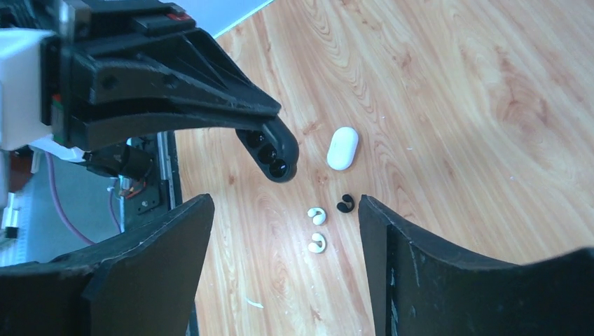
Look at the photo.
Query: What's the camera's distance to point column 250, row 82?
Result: 0.218 metres
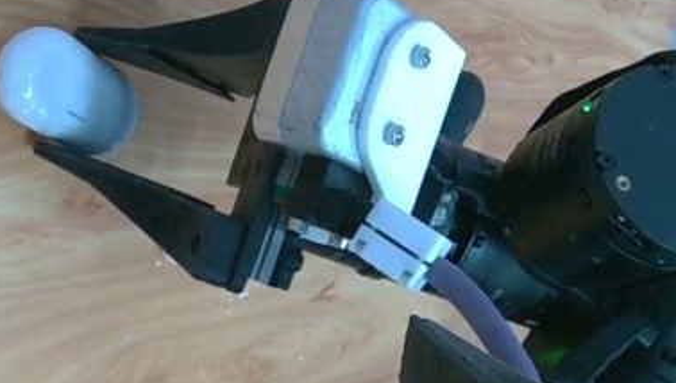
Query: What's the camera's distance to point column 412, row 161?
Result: 0.207 metres
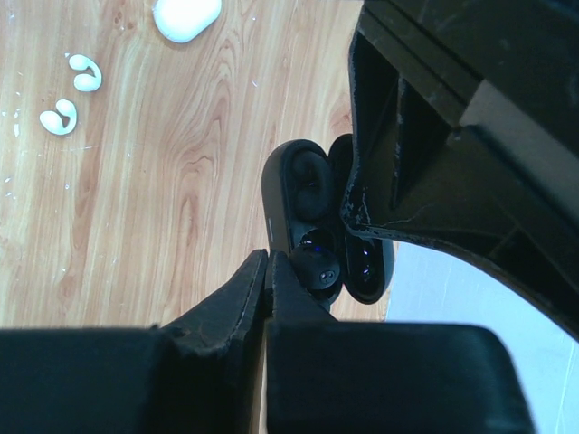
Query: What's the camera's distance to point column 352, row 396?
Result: 0.030 metres
